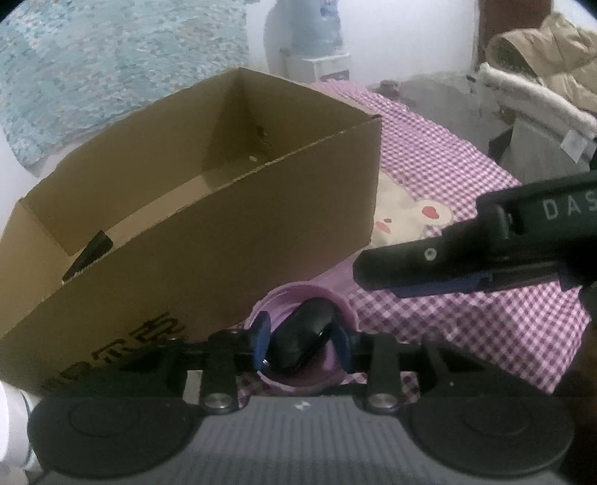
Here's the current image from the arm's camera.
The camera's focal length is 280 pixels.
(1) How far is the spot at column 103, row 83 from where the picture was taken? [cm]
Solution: 82.0 cm
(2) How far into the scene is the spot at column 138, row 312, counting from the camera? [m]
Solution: 0.132 m
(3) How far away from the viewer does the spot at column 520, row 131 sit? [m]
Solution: 0.460 m
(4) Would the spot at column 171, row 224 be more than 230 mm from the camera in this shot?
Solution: No
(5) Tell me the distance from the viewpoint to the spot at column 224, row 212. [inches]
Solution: 5.0 in
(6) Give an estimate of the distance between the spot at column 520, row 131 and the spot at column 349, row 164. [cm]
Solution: 62.1 cm
